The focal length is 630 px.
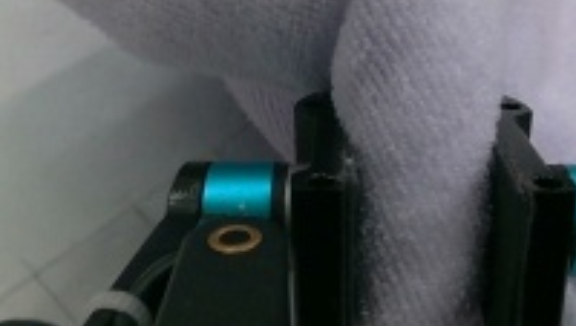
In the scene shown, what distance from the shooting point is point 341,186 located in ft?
0.238

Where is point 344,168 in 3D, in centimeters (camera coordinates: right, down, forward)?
(0.7, 0.1, 7.6)

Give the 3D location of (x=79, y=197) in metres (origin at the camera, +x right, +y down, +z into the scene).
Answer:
(-0.037, 0.006, 0.117)

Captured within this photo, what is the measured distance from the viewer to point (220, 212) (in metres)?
0.080

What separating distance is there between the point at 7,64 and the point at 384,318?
0.090 m

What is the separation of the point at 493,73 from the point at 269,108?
3.5 cm

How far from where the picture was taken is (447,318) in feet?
0.261

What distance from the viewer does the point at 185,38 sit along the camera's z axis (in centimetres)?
8.5

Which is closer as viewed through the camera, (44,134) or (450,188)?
(450,188)

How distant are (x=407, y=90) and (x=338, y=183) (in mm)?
15

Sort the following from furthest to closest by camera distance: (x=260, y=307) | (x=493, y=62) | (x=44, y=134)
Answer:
(x=44, y=134)
(x=493, y=62)
(x=260, y=307)

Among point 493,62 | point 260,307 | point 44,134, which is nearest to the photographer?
point 260,307

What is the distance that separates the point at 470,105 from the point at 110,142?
73mm

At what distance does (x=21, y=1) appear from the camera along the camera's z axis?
0.439ft

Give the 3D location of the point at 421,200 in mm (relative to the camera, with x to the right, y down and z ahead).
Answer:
(17, 5, 78)

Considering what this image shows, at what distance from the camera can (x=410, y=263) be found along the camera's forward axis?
0.259 ft

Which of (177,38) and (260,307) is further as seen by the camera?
(177,38)

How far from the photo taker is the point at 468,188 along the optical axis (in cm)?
7.9

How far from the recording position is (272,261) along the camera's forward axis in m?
0.066

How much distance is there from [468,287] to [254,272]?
31 millimetres

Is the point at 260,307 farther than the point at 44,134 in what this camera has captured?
No

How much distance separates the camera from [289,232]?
0.245 feet

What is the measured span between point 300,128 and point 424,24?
2.2 centimetres
